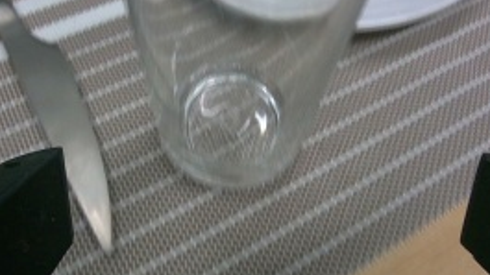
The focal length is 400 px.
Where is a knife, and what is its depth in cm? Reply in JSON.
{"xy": [39, 63], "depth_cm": 17.3}
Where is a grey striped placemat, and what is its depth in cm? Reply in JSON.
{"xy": [476, 82], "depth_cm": 18.0}
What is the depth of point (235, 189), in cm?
15.4
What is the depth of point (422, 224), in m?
0.149
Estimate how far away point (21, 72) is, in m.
0.171
